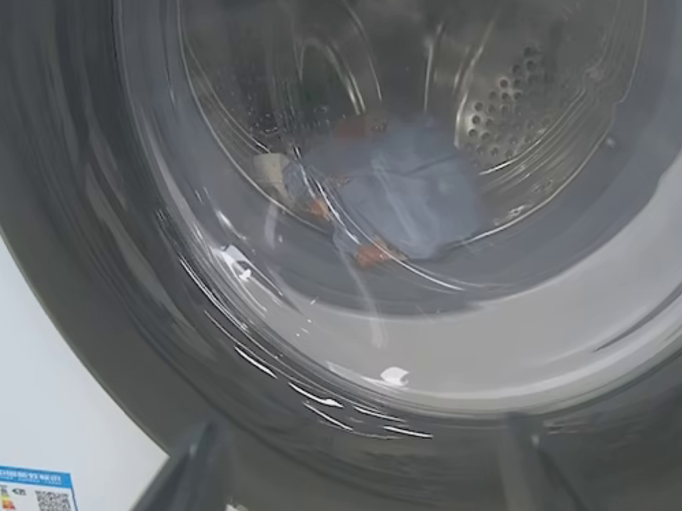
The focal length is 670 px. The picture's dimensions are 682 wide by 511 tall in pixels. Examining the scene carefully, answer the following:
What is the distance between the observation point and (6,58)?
0.333 m

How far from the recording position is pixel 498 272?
0.443 meters

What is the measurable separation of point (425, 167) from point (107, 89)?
0.726 ft

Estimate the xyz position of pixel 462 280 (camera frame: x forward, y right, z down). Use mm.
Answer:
(447, 82, 17)

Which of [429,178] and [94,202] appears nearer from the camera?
[94,202]

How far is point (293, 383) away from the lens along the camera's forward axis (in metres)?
0.391

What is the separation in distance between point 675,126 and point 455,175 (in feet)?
0.497

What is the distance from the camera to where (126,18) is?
1.199 feet

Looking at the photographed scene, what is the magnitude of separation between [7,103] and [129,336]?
0.464 ft

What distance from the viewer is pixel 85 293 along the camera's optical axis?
393mm

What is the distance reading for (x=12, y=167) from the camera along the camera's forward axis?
35.4cm

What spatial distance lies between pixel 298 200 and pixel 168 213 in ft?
0.382

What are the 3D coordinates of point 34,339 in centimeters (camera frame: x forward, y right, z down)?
(44.9, -20.1, 5.6)

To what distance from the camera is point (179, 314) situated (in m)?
0.399

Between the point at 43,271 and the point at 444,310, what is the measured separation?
247 millimetres

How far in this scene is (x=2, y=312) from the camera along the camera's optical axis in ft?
1.440

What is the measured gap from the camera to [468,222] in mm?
484

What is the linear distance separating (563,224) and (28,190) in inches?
12.57

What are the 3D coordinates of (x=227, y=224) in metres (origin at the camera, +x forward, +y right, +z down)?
(0.429, -0.071, -0.019)
